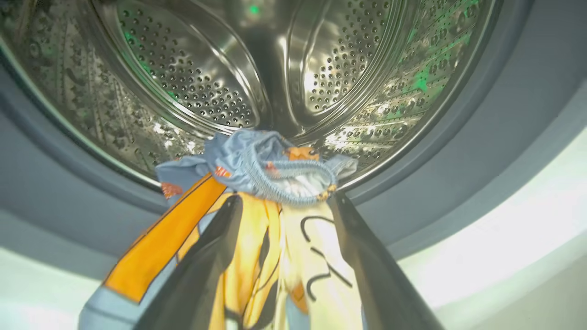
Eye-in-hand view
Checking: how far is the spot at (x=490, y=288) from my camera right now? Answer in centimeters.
16.1 cm

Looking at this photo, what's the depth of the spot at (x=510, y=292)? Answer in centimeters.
15.7 cm

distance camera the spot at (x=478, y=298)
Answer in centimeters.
16.7 cm

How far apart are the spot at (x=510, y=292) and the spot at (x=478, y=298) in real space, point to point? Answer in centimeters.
2.3 cm

